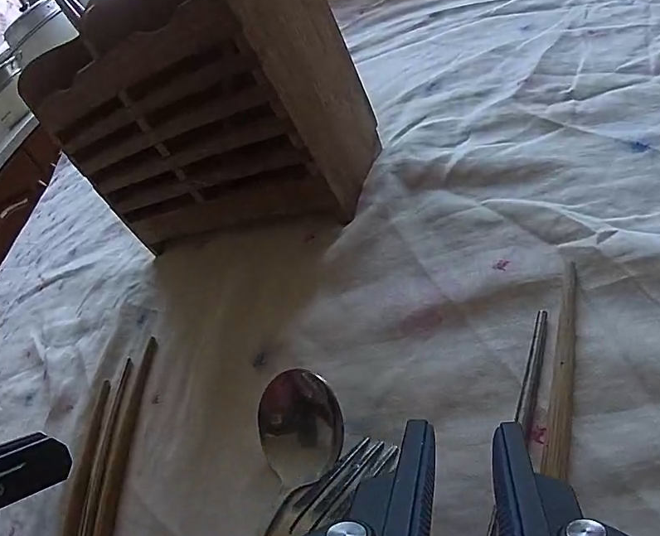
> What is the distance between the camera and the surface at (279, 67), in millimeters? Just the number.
185
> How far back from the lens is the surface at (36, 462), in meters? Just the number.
0.179
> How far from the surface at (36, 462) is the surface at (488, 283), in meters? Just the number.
0.196
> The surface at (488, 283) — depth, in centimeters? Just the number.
16.4
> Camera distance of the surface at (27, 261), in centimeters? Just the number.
44.8
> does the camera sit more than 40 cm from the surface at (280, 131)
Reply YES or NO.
NO.
